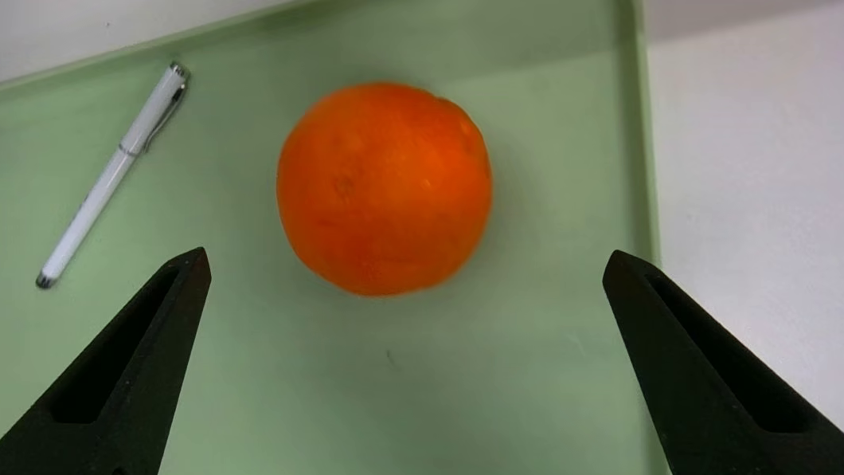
**Question:** Using the orange fruit @ x=382, y=162 as the baseline, is the green tray @ x=414, y=427 farther from the camera or closer to it?
**Answer:** farther

**Question:** Which horizontal direction in the frame leads the slim white pen @ x=166, y=96 to the orange fruit @ x=382, y=162?
**Answer:** right

**Question:** From this view, does the orange fruit @ x=382, y=162 appear narrower than 5 centimetres?
**Answer:** no

**Question:** With the slim white pen @ x=166, y=96 as reference, answer right or left: where is the green tray @ x=414, y=427 in the image?
**Answer:** right

**Question:** With respect to the camera, is the slim white pen @ x=166, y=96 moved farther or closer when it's brought to the orange fruit @ x=382, y=162?
**Answer:** closer

